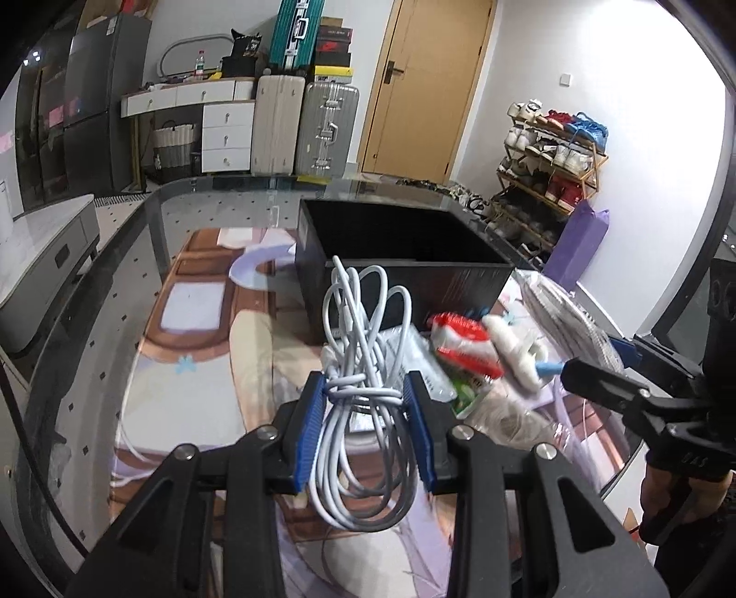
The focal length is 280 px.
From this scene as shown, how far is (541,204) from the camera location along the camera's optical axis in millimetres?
1495

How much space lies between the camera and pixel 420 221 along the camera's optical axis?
11.73 inches

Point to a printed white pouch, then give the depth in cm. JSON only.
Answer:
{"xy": [413, 362], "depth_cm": 18.1}

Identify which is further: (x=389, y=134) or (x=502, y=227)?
(x=389, y=134)

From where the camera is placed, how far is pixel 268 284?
261 mm

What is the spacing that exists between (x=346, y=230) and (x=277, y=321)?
11.5 cm

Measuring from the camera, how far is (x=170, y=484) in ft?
0.17

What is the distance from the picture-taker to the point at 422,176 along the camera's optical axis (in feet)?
8.11

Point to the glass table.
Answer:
(137, 238)

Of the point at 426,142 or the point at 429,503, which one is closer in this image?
the point at 429,503

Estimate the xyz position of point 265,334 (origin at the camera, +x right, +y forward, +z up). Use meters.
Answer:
(-0.080, 0.214, -0.022)

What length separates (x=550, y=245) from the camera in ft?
4.32

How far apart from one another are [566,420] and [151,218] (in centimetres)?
66.3

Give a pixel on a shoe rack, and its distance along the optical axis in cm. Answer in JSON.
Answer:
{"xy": [552, 156], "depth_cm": 116.1}

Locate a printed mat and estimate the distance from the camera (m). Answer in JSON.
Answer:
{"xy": [198, 349], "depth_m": 0.185}

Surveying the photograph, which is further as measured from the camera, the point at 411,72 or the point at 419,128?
the point at 419,128

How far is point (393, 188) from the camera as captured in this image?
0.62 m

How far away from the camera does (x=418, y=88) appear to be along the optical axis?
184.2 centimetres

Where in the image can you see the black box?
(405,258)

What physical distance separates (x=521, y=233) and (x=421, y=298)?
5.932 feet

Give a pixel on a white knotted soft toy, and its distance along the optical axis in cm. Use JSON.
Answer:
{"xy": [515, 353], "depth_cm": 22.4}

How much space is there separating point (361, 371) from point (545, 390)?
8.37 inches

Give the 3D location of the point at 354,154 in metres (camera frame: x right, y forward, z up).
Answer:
(-0.102, 2.192, 1.305)
